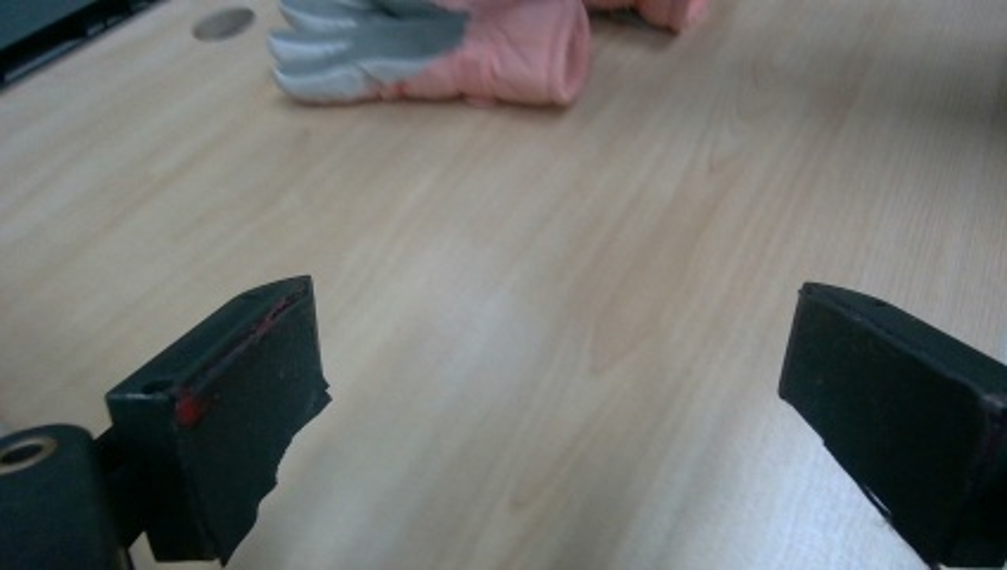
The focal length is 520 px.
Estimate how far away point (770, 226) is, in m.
0.24
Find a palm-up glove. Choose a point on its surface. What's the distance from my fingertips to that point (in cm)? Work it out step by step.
Where the fingertips would meet: pixel (547, 319), depth: about 11.4 cm
Palm-up glove: pixel (480, 51), depth: about 28.0 cm
Ahead = object depth - fingertip depth = 28.0 - 11.4 = 16.6 cm
Right of the fingertips: about -2.2 cm
Down from the fingertips: about -13.5 cm
Straight-line distance = sqrt(ahead^2 + right^2 + down^2) = sqrt(16.6^2 + (-2.2)^2 + (-13.5)^2) = 21.5 cm
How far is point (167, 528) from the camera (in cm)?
6.4
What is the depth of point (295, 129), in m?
0.32
